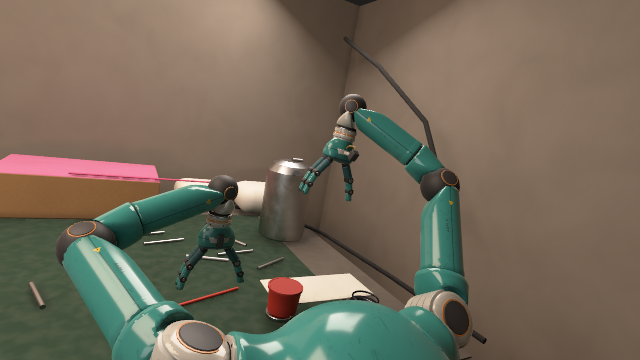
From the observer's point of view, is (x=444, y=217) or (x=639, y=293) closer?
(x=444, y=217)

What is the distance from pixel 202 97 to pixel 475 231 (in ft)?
6.63

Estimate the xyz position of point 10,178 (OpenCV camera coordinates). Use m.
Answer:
(-1.396, -0.007, 1.591)

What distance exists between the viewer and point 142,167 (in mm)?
2150

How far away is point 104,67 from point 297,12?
1428 mm

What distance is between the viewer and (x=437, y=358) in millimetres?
488

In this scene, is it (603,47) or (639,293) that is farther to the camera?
(603,47)

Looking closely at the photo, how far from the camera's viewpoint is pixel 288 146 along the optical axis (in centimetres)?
298.0

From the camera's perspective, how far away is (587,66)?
1472mm

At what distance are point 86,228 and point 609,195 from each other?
171.3 cm

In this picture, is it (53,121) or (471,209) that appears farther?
(53,121)

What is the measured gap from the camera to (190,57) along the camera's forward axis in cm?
247.5

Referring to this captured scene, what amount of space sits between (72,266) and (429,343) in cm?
56.9

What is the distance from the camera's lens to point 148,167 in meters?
2.18

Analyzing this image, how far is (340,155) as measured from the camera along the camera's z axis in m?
0.92

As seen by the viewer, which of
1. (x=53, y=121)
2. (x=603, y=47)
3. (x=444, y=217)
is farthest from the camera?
(x=53, y=121)

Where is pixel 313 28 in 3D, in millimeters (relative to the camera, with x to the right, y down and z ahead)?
(-52, -1221, 2843)

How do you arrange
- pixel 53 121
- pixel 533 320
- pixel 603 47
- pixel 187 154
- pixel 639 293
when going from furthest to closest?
pixel 187 154 → pixel 53 121 → pixel 533 320 → pixel 603 47 → pixel 639 293

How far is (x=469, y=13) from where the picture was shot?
6.588ft

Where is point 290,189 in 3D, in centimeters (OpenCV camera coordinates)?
(-15.7, 5.0, 187.4)

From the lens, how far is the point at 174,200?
742 mm

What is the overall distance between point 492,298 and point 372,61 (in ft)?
5.04

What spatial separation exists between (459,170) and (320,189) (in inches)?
57.85
